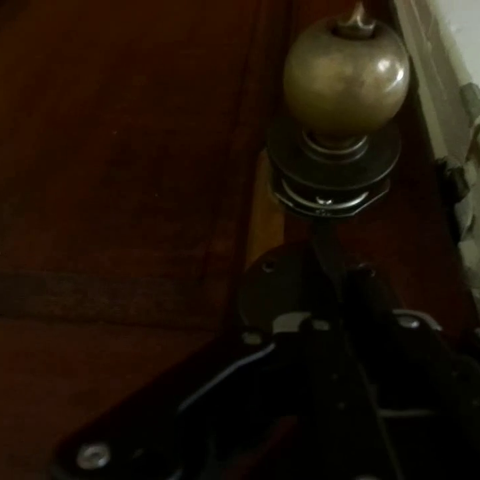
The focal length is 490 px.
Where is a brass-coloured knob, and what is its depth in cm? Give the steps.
Pixel: (347, 57)
Opposite edges: (287, 104), (405, 48)
Size in pixels = √((405 − 287)² + (104 − 48)²) = 131 px
Physical size ≈ 5.3 cm
Distance = focal length × physical size ÷ size in pixels = 490 × 5.3 ÷ 131 = 19.8 cm
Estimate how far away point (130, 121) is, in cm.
32.4
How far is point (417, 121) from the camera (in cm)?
29.4
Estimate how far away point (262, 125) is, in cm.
32.0
